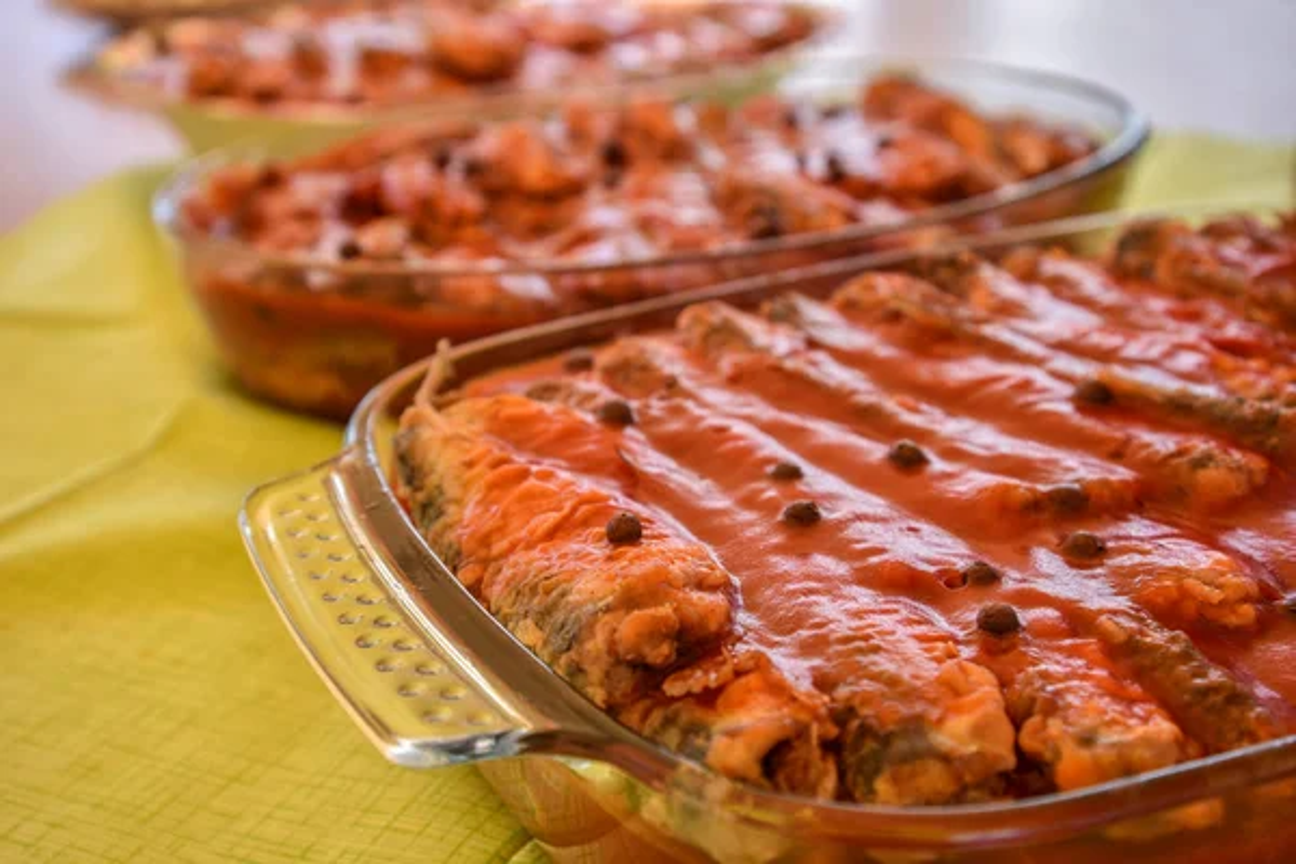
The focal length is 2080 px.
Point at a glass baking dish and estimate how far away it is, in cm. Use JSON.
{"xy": [433, 301], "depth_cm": 57.5}
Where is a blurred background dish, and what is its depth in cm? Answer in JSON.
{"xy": [614, 206], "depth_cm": 64.5}
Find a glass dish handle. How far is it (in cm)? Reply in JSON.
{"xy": [368, 631], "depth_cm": 40.9}
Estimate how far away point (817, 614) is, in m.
0.41
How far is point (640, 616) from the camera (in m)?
0.40
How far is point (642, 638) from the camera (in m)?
0.40
